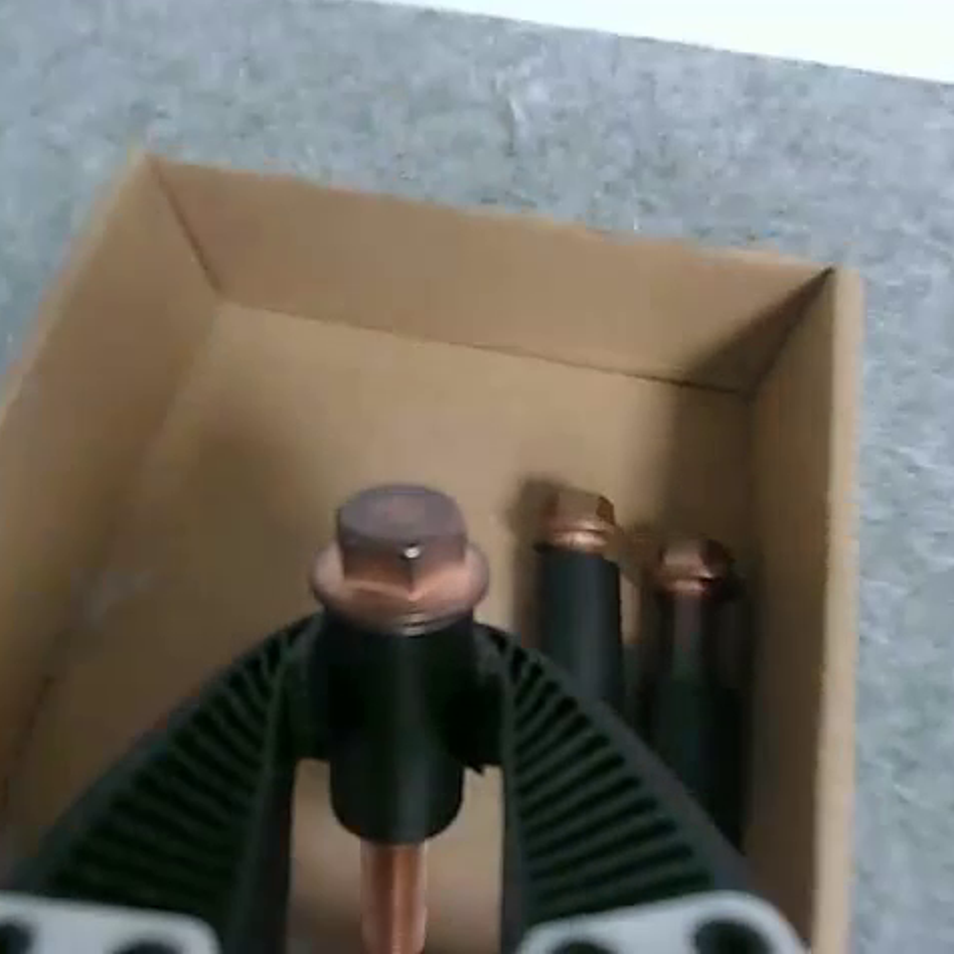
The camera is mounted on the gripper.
Comparing the copper bolt @ <578, 520> with the cardboard box @ <256, 349>, the nearer to the camera is the copper bolt.
A gripper closing on the copper bolt @ <578, 520> needs an opening of about 0.016 m.
